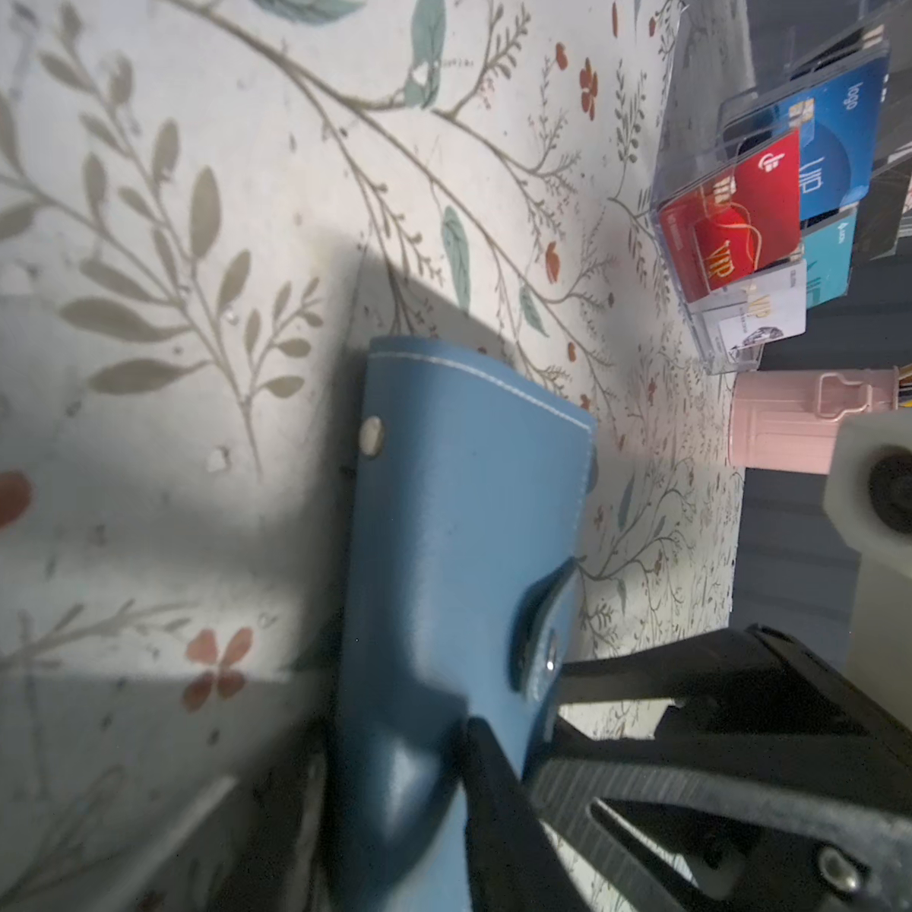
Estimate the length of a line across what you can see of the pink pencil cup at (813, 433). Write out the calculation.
True size ~ 8.7 cm
Edges: (812, 371), (814, 473)
Size in the image = sqrt((814 - 812)**2 + (473 - 371)**2) = 102 px
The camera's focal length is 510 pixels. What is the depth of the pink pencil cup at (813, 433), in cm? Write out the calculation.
Depth = focal length * true size / size in the image = 510 * 8.7 / 102 = 43.5 cm
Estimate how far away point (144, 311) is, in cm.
6.7
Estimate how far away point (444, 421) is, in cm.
8.2
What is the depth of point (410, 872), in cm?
8.6
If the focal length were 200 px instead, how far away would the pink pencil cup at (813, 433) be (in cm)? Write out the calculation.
Depth = focal length * true size / size in the image = 200 * 8.7 / 102 = 17.1 cm
